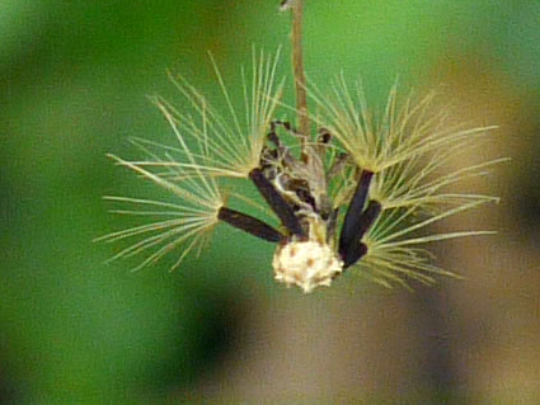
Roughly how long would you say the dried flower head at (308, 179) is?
1.8 centimetres
